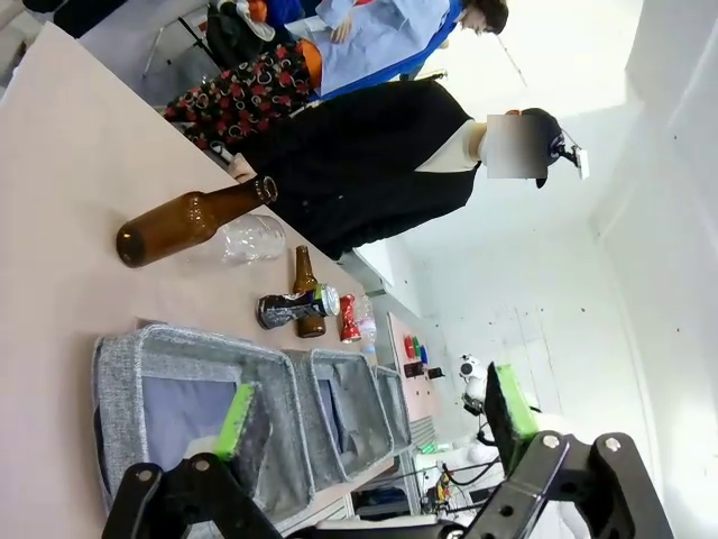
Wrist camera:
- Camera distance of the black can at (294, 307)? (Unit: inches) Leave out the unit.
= 25.4
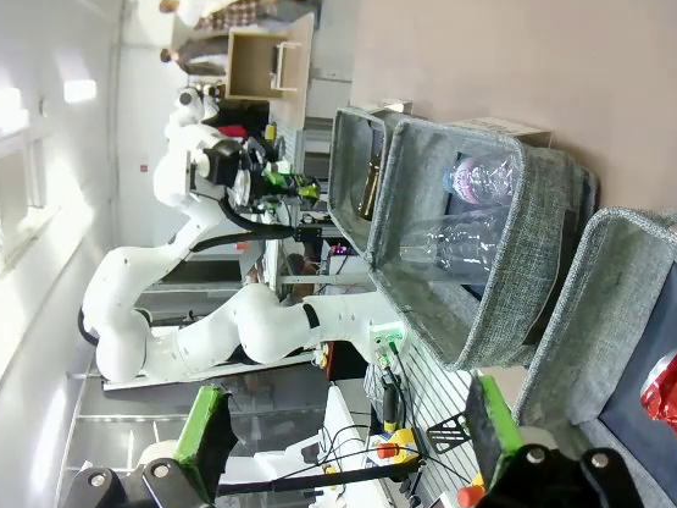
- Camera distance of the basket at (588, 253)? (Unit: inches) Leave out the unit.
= 11.1
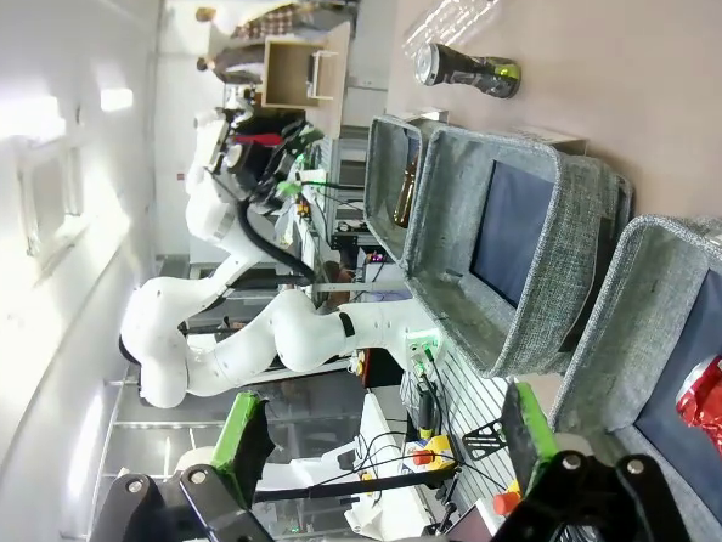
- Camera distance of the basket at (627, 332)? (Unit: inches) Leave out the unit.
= 12.9
